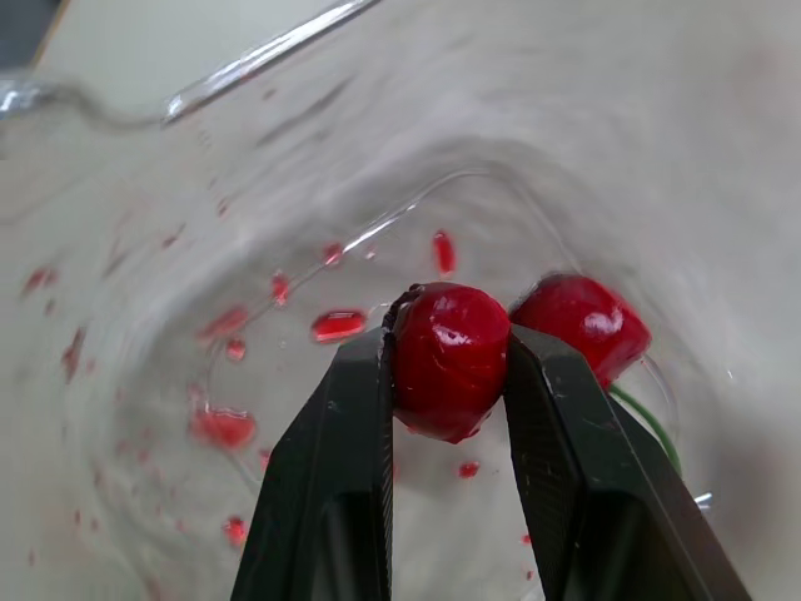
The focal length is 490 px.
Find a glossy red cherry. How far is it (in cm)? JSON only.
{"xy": [452, 328], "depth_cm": 8.5}
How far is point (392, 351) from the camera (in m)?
0.09
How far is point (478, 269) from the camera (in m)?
0.13
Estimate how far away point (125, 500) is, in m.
0.11
